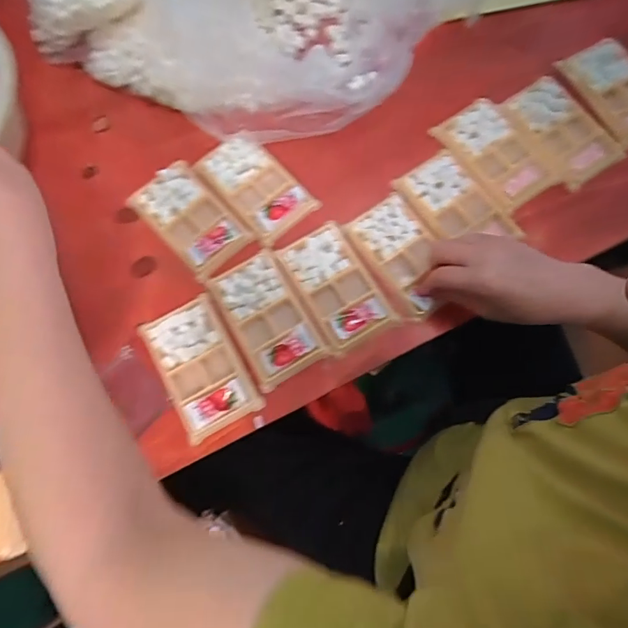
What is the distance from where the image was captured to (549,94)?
537mm

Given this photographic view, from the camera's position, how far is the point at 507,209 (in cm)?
50.8

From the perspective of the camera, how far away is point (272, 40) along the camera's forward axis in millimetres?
570

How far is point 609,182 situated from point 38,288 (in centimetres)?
57.9

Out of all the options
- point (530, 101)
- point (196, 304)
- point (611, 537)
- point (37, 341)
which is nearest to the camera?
point (611, 537)

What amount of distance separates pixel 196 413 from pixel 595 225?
48.1 cm

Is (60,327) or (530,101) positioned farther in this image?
(530,101)

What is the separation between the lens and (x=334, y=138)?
0.535m

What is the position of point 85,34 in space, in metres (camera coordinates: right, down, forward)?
(-0.291, -0.357, 0.576)

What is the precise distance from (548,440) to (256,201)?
0.374 meters

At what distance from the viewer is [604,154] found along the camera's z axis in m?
0.522

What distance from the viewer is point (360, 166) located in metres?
0.548

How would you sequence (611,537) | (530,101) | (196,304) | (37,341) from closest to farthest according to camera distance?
(611,537) → (37,341) → (196,304) → (530,101)

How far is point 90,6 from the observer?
0.536 metres

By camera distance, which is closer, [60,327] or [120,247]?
[60,327]

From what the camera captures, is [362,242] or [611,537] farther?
[362,242]

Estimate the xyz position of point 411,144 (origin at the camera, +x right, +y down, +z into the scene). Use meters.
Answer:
(0.120, -0.207, 0.553)

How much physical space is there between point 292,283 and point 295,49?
31.8 cm

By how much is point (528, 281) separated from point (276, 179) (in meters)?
0.292

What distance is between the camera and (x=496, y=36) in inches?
22.64

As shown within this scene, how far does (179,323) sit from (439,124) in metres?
0.385

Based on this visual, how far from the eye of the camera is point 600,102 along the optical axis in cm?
54.1

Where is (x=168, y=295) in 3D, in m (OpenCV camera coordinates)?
(-0.161, -0.021, 0.500)
